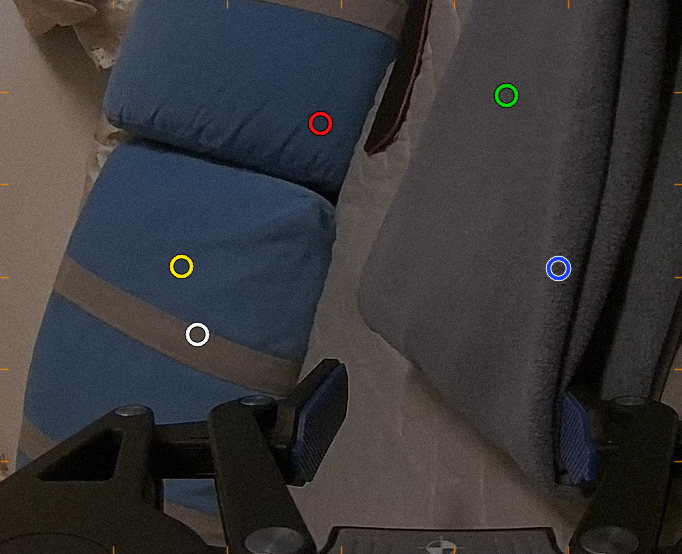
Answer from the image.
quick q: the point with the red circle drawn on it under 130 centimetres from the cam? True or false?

true

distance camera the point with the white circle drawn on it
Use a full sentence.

From the viewpoint of this photo, the point with the white circle drawn on it is 59 centimetres away.

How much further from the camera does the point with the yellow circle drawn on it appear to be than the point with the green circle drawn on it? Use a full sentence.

The depth gap between the point with the green circle drawn on it and the farther point with the yellow circle drawn on it is 41 centimetres.

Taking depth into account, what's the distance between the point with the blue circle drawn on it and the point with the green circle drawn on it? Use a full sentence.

The point with the blue circle drawn on it and the point with the green circle drawn on it sit about 8 centimetres from each other.

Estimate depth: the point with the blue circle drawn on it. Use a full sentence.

From the viewpoint of this photo, the point with the blue circle drawn on it is 13 centimetres away.

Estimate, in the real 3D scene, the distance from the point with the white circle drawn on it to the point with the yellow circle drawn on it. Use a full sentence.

The segment joining the point with the white circle drawn on it and the point with the yellow circle drawn on it has a length of 7 centimetres.

